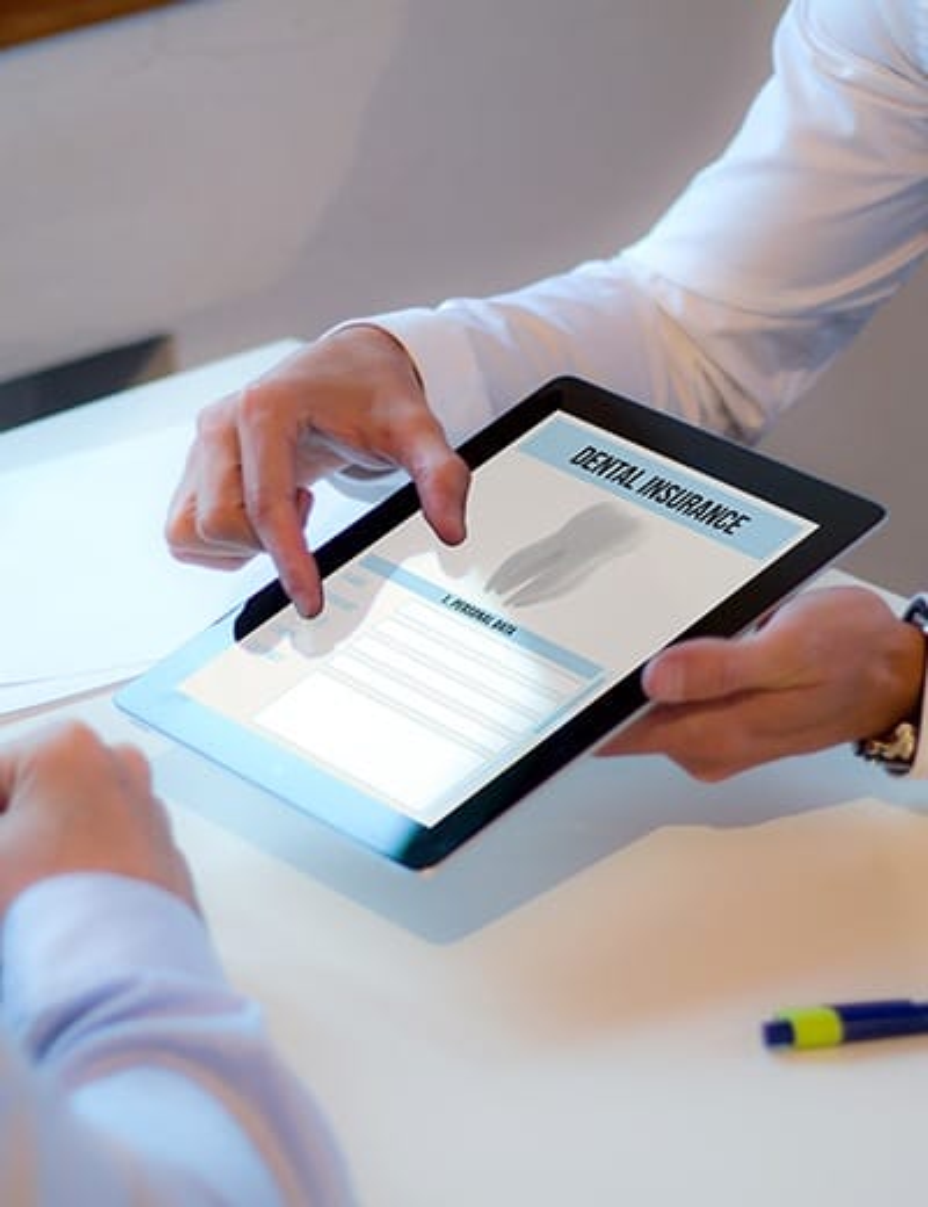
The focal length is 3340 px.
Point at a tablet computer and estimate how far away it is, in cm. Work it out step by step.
Position in the image: (499, 623)
Opposite edges: (207, 755), (813, 476)
Size in pixels = √((813 − 207)² + (755 − 476)²) = 667 px
True size ≈ 25.0 cm
Depth = focal length × true size ÷ size in pixels = 3340 × 25.0 ÷ 667 = 125.2 cm
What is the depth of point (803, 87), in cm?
152.2
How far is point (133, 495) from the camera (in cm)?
146.4
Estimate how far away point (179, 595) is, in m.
1.39
